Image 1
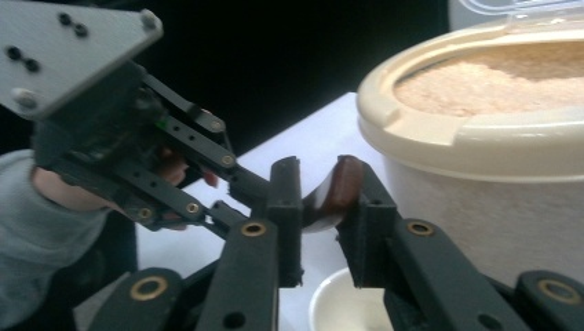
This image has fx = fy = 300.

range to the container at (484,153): 13.2 cm
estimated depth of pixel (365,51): 142.2 cm
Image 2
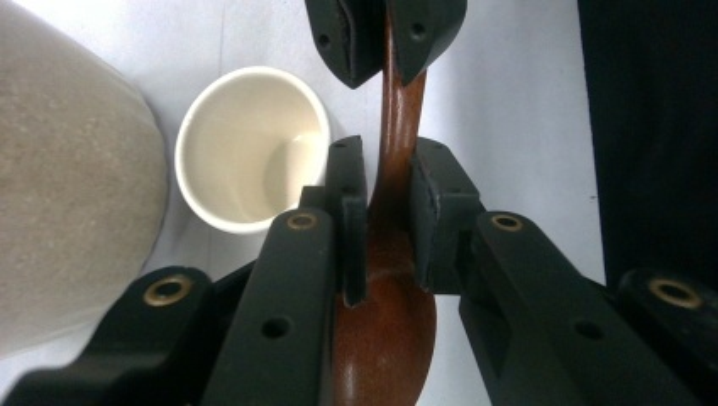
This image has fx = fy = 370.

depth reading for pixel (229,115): 15.7 cm
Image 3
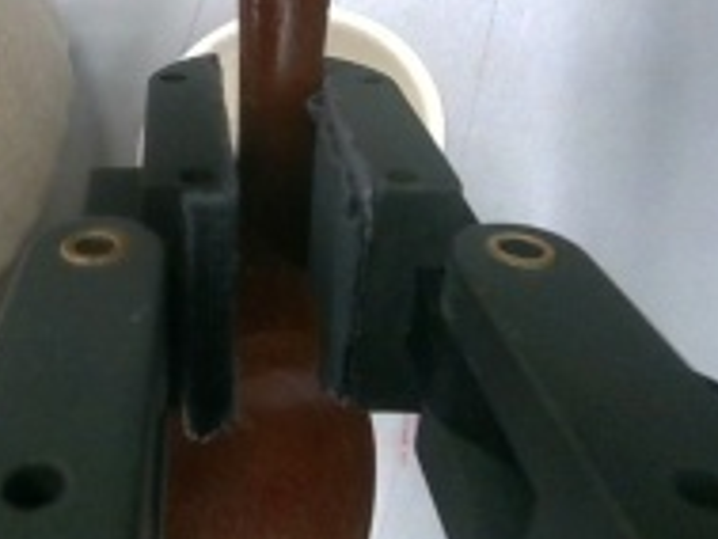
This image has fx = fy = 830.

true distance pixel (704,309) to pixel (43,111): 17.5 cm
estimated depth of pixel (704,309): 21.9 cm
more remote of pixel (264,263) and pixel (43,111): pixel (43,111)
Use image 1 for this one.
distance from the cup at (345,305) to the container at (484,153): 13.0 cm
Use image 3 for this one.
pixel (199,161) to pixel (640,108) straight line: 17.6 cm
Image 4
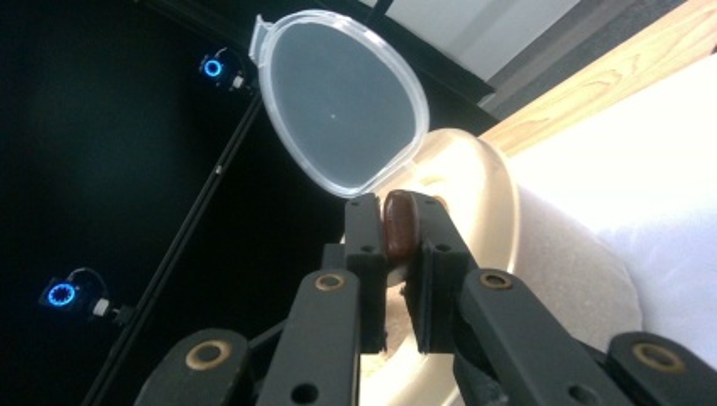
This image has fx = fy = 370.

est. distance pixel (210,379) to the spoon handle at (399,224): 5.5 cm
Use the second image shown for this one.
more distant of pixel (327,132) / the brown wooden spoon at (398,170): pixel (327,132)
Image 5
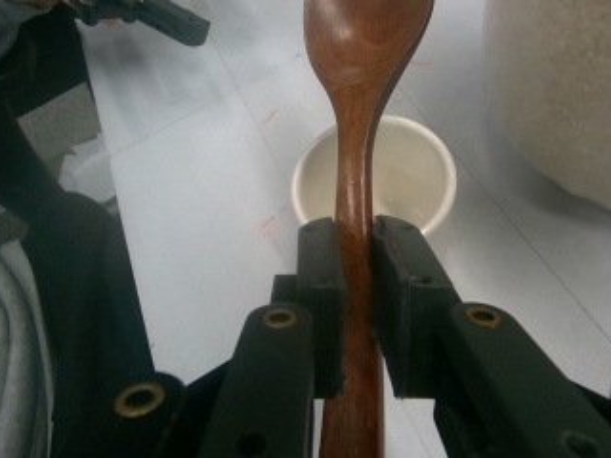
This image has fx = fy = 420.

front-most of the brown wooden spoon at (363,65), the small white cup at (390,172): the brown wooden spoon
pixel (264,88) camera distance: 29.3 cm
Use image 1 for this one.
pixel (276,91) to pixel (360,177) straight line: 121.7 cm
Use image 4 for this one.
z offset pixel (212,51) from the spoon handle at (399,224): 128.6 cm
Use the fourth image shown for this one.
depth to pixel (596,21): 142.8 cm
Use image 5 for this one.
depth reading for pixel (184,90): 31.4 cm
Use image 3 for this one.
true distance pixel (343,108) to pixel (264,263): 2.3 cm
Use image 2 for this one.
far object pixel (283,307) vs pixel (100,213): pixel (100,213)
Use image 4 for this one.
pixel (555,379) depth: 4.8 cm
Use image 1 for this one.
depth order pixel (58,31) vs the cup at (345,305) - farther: the cup at (345,305)
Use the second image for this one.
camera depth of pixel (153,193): 19.0 cm
